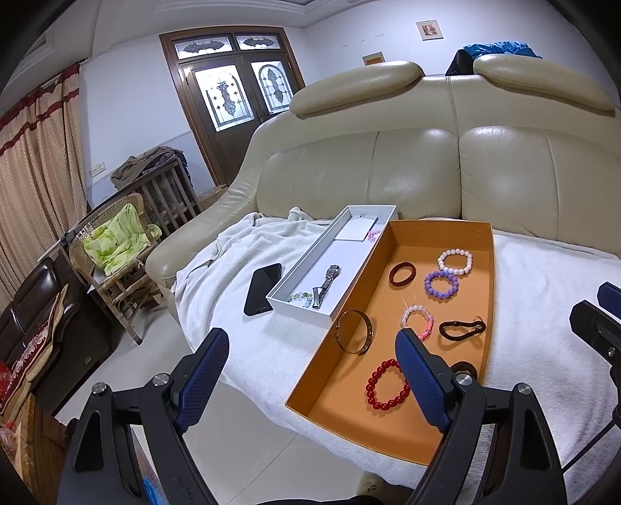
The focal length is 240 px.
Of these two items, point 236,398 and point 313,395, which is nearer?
point 313,395

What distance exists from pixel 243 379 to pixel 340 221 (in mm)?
418

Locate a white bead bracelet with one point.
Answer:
(455,262)

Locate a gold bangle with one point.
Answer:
(354, 331)

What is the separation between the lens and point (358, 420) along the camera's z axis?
239 mm

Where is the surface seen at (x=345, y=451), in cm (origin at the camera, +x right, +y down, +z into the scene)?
(4.5, 23.9, 23.8)

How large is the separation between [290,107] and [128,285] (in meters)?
1.300

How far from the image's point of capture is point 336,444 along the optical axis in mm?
247

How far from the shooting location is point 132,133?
1.685 meters

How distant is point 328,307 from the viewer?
1.289ft

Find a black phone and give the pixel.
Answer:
[263, 288]

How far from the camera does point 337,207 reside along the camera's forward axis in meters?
0.652

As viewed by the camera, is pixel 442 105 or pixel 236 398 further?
pixel 236 398

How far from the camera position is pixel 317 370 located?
27.7 centimetres

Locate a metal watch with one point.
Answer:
[326, 286]

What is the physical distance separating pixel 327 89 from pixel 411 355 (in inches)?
34.57

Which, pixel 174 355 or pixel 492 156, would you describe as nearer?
pixel 492 156

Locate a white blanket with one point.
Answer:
(543, 280)

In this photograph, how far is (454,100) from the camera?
0.464m

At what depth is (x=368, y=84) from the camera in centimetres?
57.8

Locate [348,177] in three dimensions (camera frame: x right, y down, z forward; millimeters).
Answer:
(106, -246, 628)

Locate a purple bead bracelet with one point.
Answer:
(441, 284)

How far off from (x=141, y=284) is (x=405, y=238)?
1.410 metres
